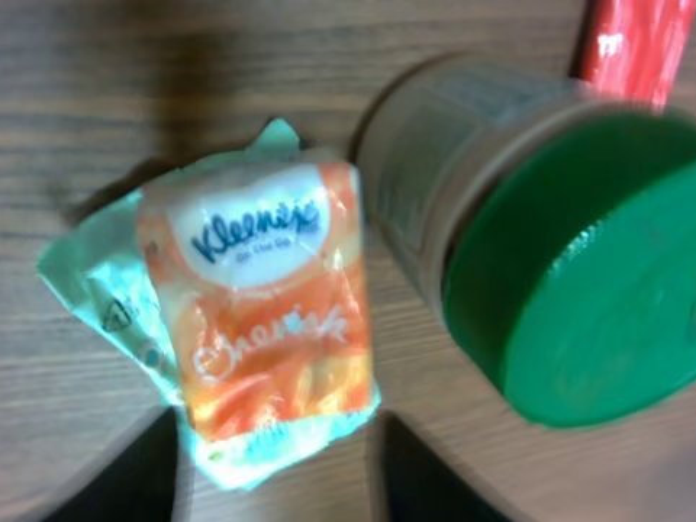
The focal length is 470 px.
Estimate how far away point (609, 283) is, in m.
0.080
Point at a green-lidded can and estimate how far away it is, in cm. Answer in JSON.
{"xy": [576, 266], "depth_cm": 7.6}
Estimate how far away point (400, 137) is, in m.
0.123
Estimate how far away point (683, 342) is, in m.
0.097
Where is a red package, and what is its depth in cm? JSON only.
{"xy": [641, 28], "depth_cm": 13.6}
